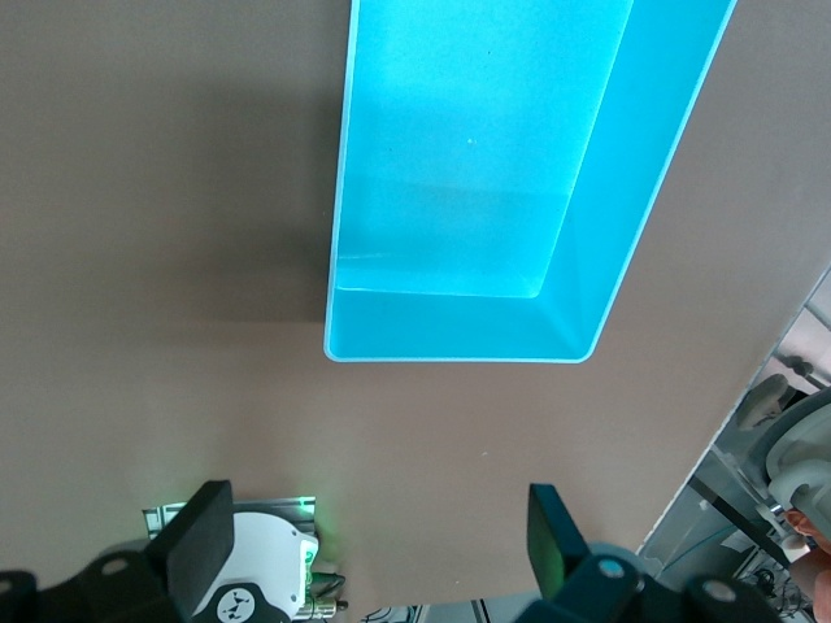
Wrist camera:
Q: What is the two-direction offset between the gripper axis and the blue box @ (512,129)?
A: right 9.4 cm, up 18.7 cm
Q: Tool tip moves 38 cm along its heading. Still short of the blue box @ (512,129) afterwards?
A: no
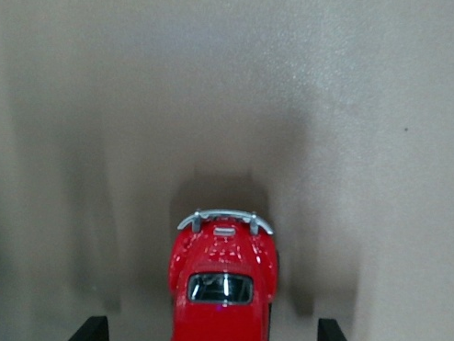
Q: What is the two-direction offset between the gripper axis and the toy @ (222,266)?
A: right 0.4 cm, up 3.9 cm
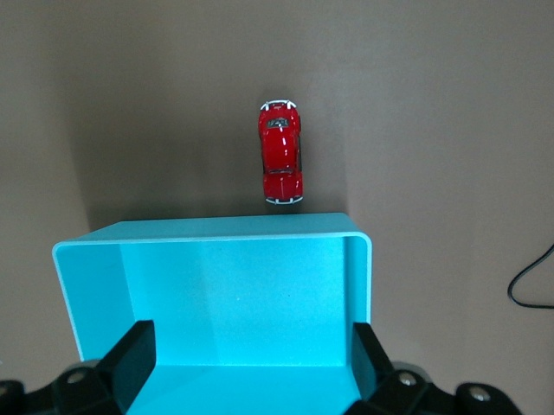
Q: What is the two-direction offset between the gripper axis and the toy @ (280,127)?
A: right 1.4 cm, up 12.3 cm
